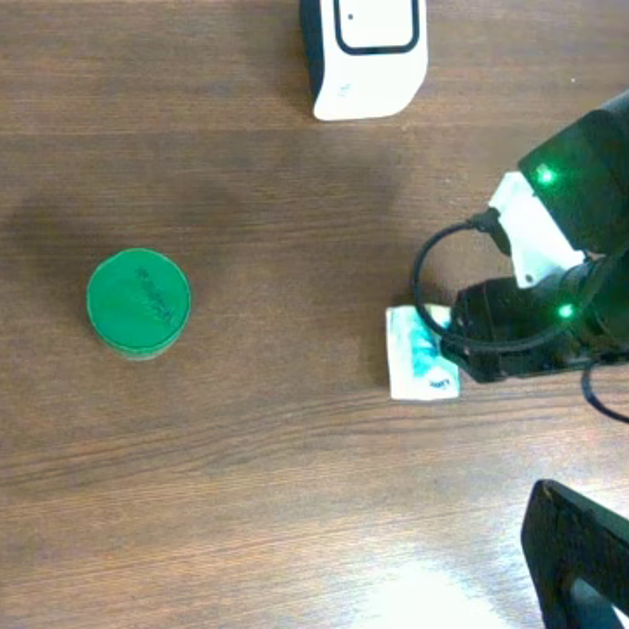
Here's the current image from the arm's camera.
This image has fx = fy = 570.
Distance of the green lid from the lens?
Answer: 14.3in
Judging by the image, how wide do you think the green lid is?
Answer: 2.6in
